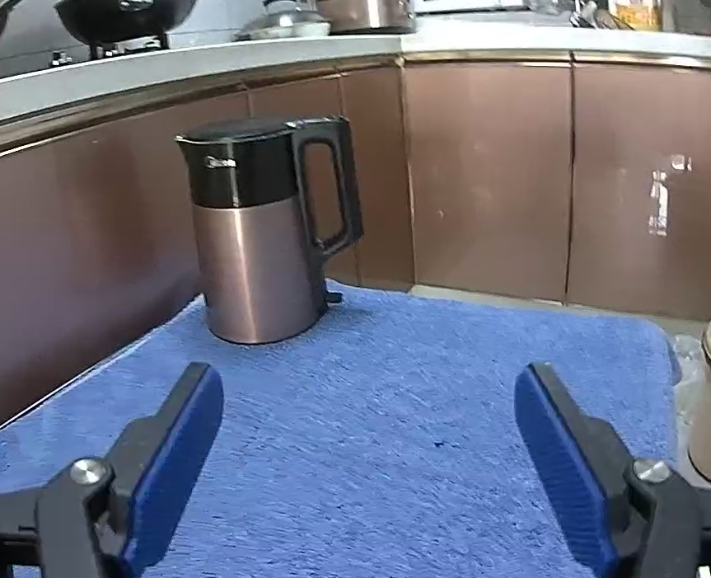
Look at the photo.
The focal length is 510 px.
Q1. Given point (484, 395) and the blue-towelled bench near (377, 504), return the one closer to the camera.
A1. The blue-towelled bench near (377, 504).

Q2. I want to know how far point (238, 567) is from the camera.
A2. 308 millimetres.

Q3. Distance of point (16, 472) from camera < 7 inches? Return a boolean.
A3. False

